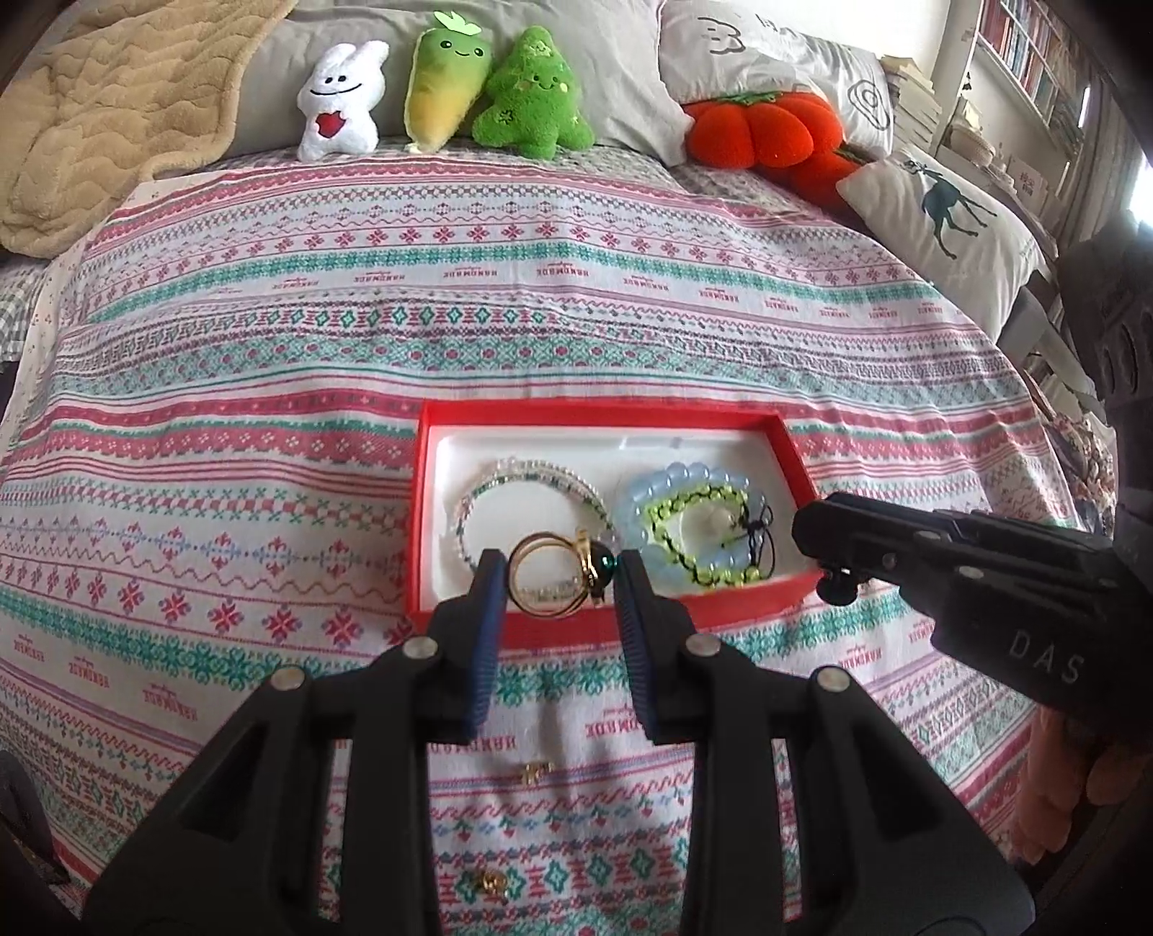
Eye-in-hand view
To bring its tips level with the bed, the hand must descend 6.0 centimetres.
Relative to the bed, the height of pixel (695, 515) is 3.1 centimetres.
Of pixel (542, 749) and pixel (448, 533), pixel (448, 533) is higher.
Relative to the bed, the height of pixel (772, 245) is 3.0 centimetres.
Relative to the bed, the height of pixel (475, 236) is 0.0 centimetres.
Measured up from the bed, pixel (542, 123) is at 4.4 centimetres.
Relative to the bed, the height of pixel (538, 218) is 1.6 centimetres.
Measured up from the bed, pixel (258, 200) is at 1.5 centimetres.
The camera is 18.5 centimetres above the bed.
